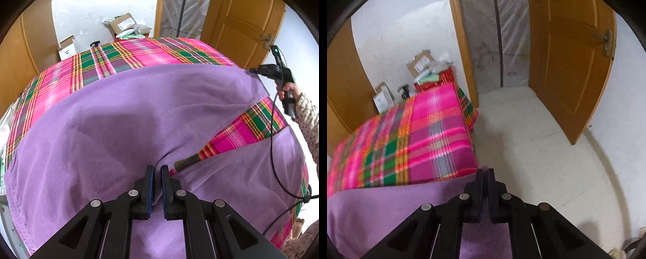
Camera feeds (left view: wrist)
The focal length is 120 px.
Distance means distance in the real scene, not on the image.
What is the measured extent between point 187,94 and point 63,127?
207 mm

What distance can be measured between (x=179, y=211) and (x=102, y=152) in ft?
0.353

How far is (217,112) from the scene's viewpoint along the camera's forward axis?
0.627 feet

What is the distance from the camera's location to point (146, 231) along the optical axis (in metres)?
0.100

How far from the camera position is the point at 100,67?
0.241 metres

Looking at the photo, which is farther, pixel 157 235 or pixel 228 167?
pixel 228 167

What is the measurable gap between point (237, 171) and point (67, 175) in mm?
214

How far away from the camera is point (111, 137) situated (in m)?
0.145

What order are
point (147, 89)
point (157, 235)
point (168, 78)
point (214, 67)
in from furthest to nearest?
1. point (214, 67)
2. point (168, 78)
3. point (147, 89)
4. point (157, 235)

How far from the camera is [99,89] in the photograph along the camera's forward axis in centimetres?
18.7

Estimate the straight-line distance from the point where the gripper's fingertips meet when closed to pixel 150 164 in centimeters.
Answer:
1.0

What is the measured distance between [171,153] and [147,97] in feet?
0.311

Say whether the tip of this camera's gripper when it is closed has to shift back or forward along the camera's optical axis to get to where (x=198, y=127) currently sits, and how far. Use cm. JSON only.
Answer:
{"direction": "forward", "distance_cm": 3.9}

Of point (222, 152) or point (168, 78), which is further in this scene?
point (168, 78)

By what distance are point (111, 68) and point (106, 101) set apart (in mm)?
123

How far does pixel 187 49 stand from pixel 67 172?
45.6cm

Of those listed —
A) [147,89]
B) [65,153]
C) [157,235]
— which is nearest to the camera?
[157,235]

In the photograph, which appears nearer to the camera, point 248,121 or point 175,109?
point 175,109

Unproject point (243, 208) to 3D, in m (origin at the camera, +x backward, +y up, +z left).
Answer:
(-0.111, -0.093, -0.109)

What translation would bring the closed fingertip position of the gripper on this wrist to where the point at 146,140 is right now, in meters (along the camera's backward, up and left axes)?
(-0.016, 0.031, 0.015)

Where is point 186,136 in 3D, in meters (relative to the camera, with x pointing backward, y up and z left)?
(-0.158, 0.000, -0.035)

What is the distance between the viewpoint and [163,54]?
0.290 meters

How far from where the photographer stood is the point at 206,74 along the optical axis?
0.239 m

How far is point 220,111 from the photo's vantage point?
0.193m

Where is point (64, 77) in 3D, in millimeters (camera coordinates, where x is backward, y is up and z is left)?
(-221, 154, 245)

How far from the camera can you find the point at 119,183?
0.119 metres

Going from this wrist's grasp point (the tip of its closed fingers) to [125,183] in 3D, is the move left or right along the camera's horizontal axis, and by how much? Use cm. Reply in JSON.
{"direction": "left", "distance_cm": 3.5}
